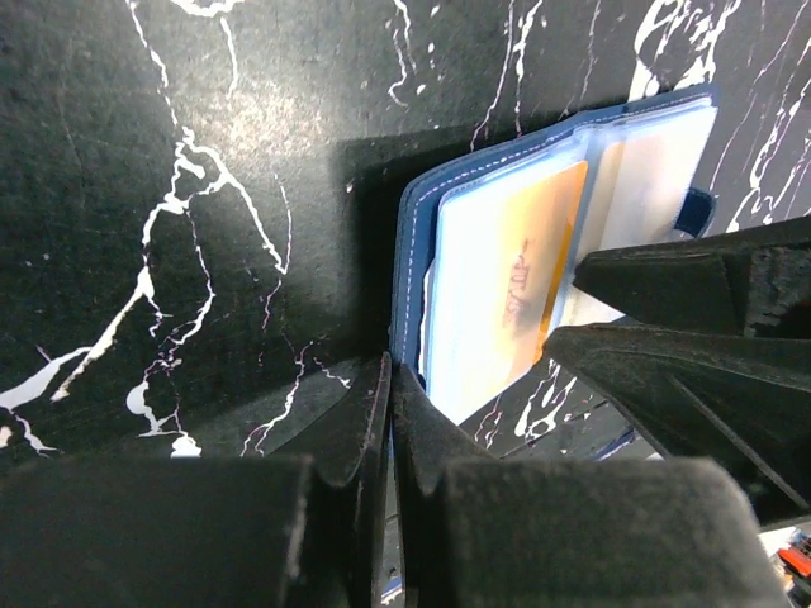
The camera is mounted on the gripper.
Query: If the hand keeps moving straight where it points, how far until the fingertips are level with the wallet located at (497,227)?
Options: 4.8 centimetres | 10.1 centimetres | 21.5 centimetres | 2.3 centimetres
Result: 2.3 centimetres
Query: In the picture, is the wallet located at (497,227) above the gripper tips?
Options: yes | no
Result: yes
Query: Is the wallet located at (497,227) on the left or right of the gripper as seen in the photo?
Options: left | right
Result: right
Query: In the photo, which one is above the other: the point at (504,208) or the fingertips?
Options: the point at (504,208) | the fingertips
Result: the point at (504,208)
